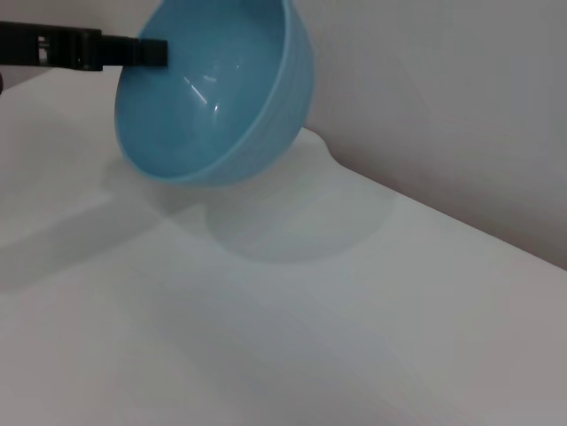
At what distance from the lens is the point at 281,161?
506mm

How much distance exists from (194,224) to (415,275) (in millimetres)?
187

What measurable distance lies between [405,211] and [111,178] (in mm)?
278

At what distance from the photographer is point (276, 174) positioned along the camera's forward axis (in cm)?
49.2

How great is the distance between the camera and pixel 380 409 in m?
0.31

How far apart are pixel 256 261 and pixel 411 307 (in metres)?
0.12

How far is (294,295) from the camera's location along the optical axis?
38.3cm

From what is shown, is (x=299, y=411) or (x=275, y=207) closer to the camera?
(x=299, y=411)

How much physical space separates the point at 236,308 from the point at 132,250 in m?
0.11

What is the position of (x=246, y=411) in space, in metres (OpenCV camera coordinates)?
(-0.025, 0.117, 0.321)

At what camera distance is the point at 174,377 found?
344 millimetres

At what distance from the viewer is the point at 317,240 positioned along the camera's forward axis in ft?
1.38

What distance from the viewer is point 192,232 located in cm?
44.5

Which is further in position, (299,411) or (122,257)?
(122,257)

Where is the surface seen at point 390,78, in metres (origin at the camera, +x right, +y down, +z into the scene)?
(0.079, -0.106, 0.422)

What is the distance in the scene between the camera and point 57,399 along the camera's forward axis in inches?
13.44

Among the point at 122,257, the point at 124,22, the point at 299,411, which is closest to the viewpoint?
the point at 299,411

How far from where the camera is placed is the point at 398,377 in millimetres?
327

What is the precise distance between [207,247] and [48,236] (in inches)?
5.66

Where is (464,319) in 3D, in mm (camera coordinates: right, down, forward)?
(114, 69, 353)

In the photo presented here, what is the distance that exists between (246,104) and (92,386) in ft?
0.71

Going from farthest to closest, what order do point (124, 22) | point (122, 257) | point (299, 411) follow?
point (124, 22)
point (122, 257)
point (299, 411)

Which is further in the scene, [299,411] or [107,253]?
[107,253]
